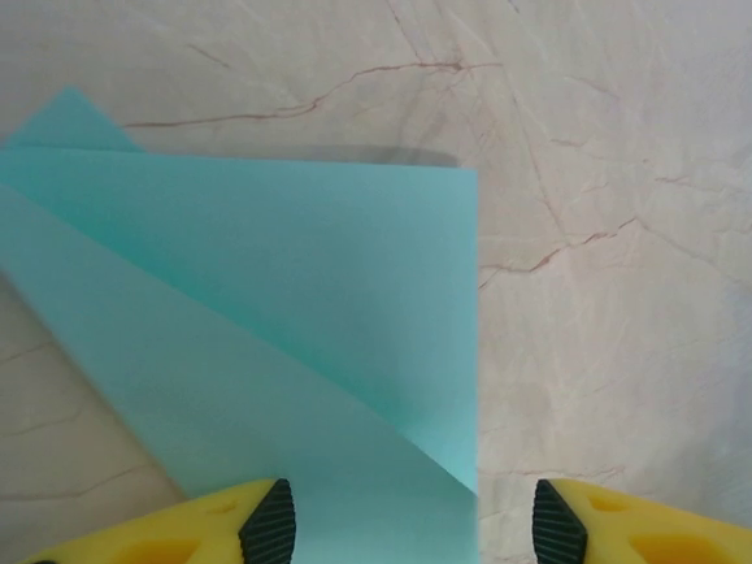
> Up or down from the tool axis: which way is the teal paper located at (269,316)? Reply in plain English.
For pointing at the teal paper located at (269,316), the required vertical shift in the end effector's frame is up.
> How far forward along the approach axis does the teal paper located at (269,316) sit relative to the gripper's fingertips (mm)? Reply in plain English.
The teal paper located at (269,316) lies ahead of the gripper tips, along the gripper axis, by 10 millimeters.
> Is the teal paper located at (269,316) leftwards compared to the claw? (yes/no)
Yes
